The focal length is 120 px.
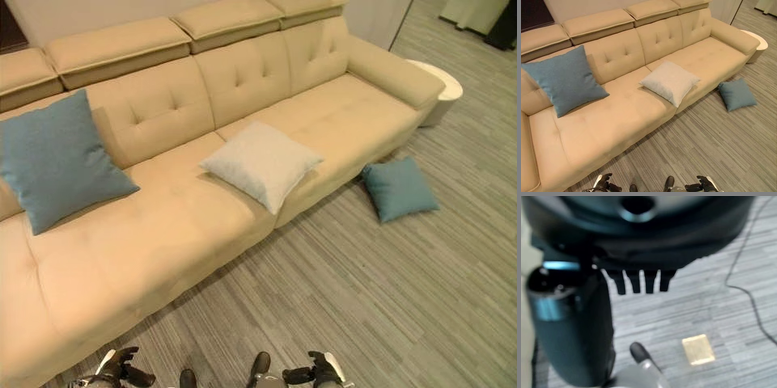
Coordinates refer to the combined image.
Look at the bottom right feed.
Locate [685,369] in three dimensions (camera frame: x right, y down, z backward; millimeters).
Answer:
(163, 326, -534)

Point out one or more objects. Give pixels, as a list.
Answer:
- small yellowish square (698, 350)

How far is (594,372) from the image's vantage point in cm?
9.1

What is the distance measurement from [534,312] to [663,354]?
58.7 cm

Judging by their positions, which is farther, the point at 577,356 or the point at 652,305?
the point at 652,305

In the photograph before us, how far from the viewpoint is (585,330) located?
74mm

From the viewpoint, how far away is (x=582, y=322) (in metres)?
0.072

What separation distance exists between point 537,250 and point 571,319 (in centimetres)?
79.6

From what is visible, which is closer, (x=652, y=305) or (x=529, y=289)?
(x=529, y=289)

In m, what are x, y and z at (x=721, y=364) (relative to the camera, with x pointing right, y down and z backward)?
(0.317, 0.296, -0.522)

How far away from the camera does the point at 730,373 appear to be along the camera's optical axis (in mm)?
506

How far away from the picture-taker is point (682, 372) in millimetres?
532

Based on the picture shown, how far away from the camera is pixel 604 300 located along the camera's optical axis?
3.37 inches

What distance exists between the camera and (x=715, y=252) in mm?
65

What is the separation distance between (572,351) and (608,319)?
0.095 ft

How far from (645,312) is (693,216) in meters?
0.609

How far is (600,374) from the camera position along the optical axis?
97 millimetres

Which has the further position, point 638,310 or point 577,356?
point 638,310
